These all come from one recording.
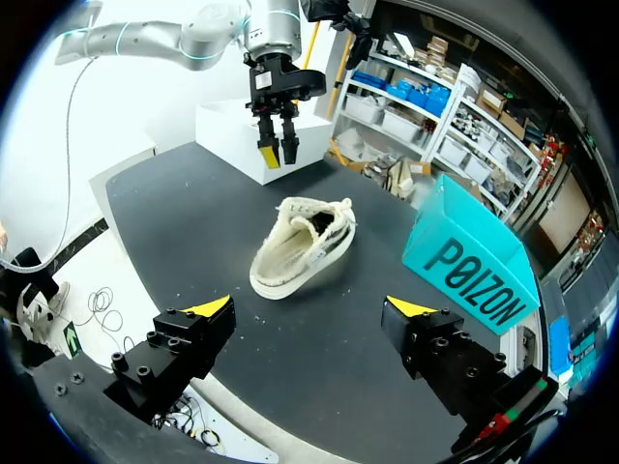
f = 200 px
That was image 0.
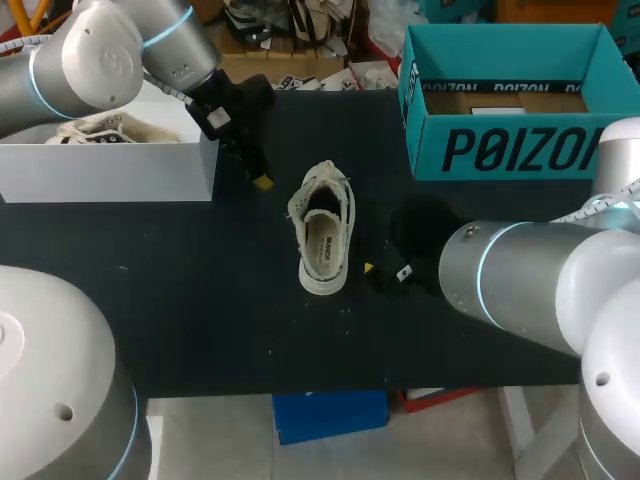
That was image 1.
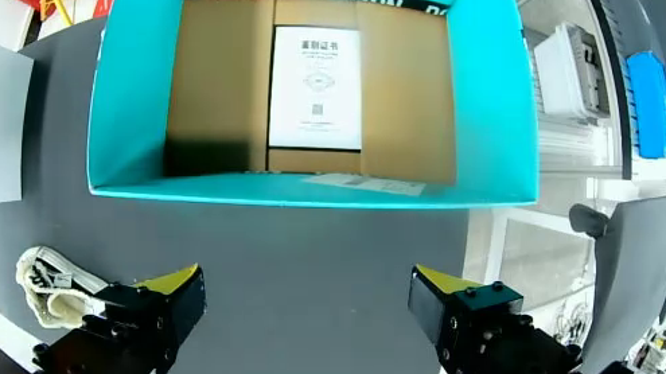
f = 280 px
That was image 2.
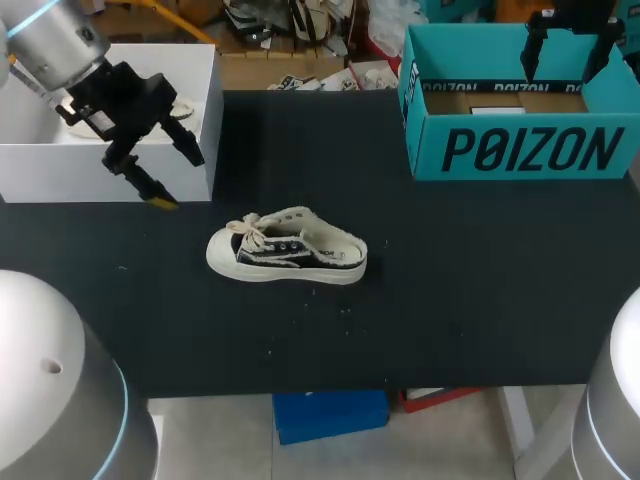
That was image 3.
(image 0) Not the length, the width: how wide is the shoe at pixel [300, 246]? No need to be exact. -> Around 12 cm.
